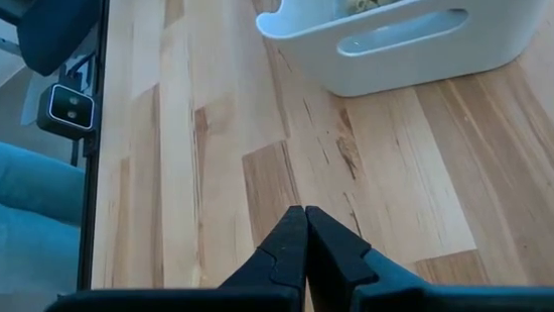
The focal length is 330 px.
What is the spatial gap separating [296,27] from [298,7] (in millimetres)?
19

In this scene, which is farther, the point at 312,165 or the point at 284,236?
the point at 312,165

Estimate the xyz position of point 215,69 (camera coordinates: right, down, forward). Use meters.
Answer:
(-0.057, -0.080, 0.305)

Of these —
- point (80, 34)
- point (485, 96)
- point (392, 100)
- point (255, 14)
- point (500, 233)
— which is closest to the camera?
point (500, 233)

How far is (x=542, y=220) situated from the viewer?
0.507ft

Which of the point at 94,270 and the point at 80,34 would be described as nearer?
the point at 94,270

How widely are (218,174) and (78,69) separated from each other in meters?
0.26

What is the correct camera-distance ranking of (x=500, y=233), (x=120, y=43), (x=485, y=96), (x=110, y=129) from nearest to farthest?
(x=500, y=233), (x=485, y=96), (x=110, y=129), (x=120, y=43)

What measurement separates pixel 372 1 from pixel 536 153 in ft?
0.48

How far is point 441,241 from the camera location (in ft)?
0.57

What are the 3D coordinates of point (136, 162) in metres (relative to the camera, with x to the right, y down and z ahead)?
(-0.139, 0.006, 0.323)

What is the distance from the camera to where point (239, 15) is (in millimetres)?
311

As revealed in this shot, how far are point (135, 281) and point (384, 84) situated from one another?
25.0 cm

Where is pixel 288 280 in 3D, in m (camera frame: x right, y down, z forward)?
(0.002, 0.023, 0.060)

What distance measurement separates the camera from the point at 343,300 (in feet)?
0.21

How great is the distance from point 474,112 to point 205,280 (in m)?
0.21

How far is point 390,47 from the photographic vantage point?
0.560 feet

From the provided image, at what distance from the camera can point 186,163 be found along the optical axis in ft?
0.94

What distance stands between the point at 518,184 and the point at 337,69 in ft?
0.36

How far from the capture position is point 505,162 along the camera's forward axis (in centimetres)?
16.9

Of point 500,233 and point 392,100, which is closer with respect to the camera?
point 500,233

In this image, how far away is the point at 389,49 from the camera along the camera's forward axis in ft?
0.56

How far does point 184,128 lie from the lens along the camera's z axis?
302 millimetres
